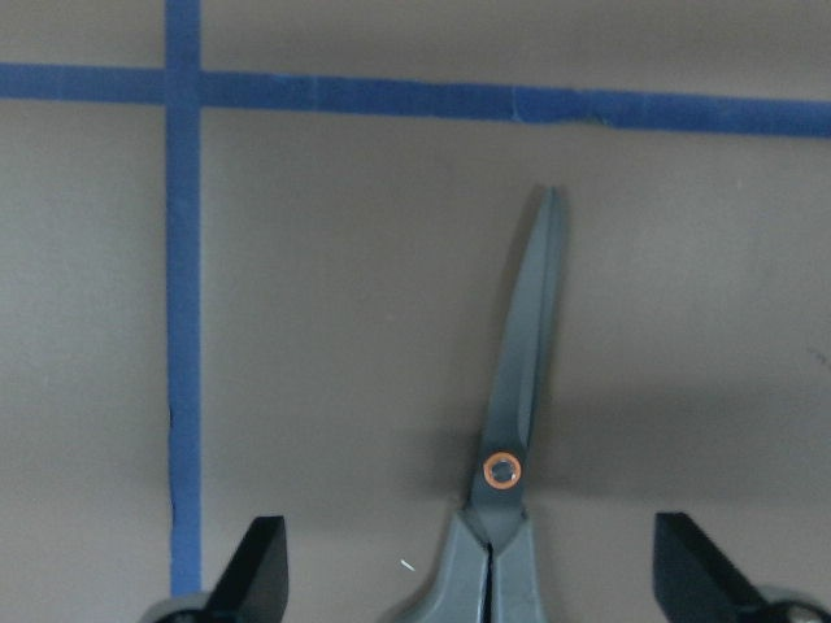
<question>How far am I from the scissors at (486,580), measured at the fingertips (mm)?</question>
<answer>29 mm from the fingertips.</answer>
